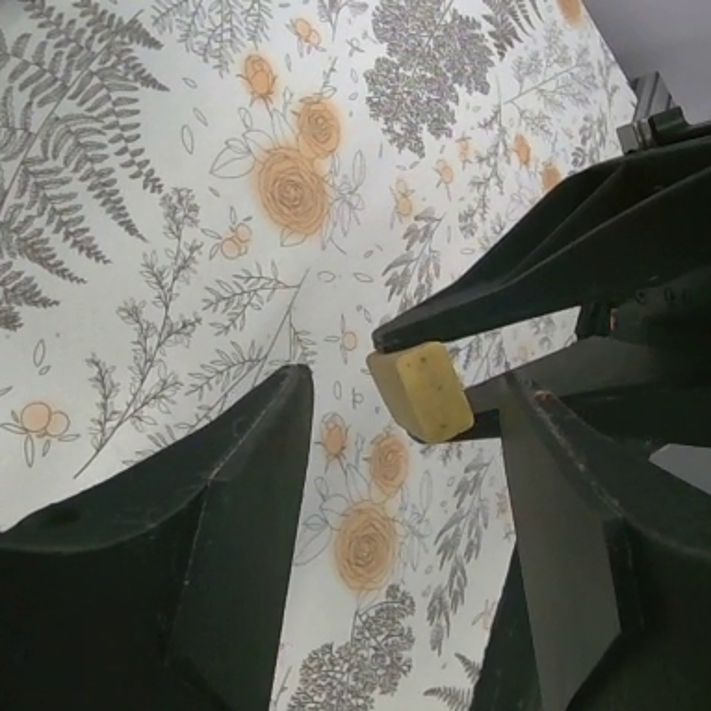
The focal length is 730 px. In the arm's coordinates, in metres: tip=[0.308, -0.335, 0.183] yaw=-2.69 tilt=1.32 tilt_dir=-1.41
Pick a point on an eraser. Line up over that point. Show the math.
Eraser: at (422, 392)
Where the gripper would land: (69, 439)
Gap right in the image ≈ 0.017 m
Gap up in the image ≈ 0.002 m
Image right, in the arm's axes = (cos(yaw), sin(yaw)) = (cos(-2.69), sin(-2.69)) = (-0.900, -0.436)
Image up, in the arm's axes = (-sin(yaw), cos(yaw)) = (0.436, -0.900)
Move = gap right * image right + gap up * image up = 0.017 * (-0.900, -0.436) + 0.002 * (0.436, -0.900) = (-0.014, -0.009) m
New position = tip + move = (0.308, -0.335) + (-0.014, -0.009) = (0.294, -0.344) m
Length of the move = sqrt((-0.014)^2 + (-0.009)^2) = 0.017 m
Already lined up (within 0.02 m)? 0.017 < 0.02, so yes
